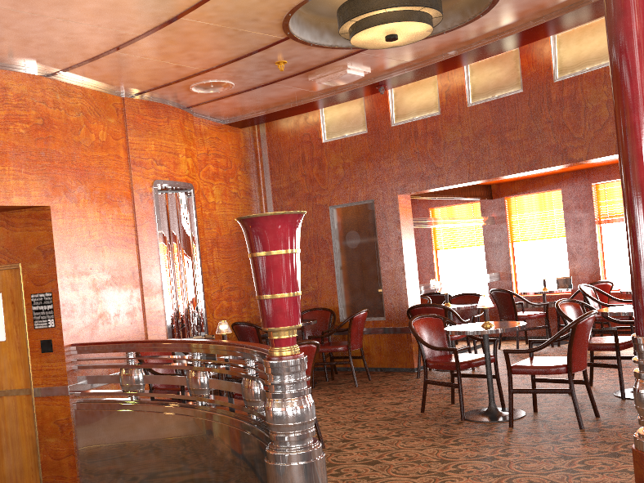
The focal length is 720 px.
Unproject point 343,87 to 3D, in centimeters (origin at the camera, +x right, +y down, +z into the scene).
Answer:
(23, -164, 787)

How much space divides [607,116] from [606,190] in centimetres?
322

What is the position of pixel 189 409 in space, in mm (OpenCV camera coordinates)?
(-982, 1239, 5272)

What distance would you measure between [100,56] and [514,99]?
4011mm

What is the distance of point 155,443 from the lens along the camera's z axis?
5550 millimetres

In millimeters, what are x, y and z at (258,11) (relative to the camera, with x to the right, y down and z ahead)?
(-462, -1665, 5320)

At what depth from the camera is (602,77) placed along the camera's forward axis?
668cm

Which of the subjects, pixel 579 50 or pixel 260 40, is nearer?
pixel 260 40

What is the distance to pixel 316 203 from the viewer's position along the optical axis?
29.9 ft

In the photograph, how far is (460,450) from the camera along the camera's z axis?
4.86 m

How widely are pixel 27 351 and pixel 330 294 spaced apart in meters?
4.00

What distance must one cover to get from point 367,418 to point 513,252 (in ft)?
17.1

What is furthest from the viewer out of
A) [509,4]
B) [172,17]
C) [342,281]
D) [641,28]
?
[342,281]

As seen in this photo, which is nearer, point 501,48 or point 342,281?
point 501,48

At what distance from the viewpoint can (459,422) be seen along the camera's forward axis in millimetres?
5689

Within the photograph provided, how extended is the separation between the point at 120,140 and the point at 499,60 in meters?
3.89

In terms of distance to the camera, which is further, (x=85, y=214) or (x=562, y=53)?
(x=562, y=53)

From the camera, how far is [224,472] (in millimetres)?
4915

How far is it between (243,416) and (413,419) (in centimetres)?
176

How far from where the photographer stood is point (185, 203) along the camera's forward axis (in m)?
7.85

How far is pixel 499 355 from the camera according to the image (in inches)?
359

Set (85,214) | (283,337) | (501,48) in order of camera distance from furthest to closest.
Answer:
(501,48), (85,214), (283,337)

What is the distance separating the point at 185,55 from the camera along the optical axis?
615 centimetres
